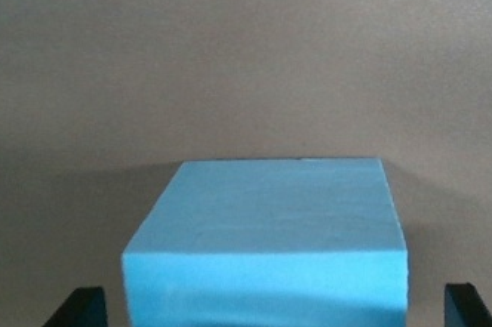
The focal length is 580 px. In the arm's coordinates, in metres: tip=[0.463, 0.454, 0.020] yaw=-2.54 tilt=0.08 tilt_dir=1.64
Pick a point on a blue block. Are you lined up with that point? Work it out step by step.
Blue block: at (267, 317)
Spot straight below the gripper: (277, 298)
Offset right in the image ≈ 0.002 m
Offset up in the image ≈ 0.018 m (measured in the arm's xy plane; from this camera angle, the point appears below the landing spot)
Image right, in the arm's axes = (cos(yaw), sin(yaw)) = (cos(-2.54), sin(-2.54)) = (-0.824, -0.566)
Image up, in the arm's axes = (-sin(yaw), cos(yaw)) = (0.566, -0.824)
Move = offset right * image right + offset up * image up = 0.002 * (-0.824, -0.566) + 0.018 * (0.566, -0.824) = (0.009, -0.016) m
Target = tip + move = (0.463, 0.454) + (0.009, -0.016) = (0.472, 0.438) m
Distance to move = sqrt(0.009^2 + (-0.016)^2) = 0.018 m
Lined up (within 0.02 m)? 0.018 < 0.02, so yes
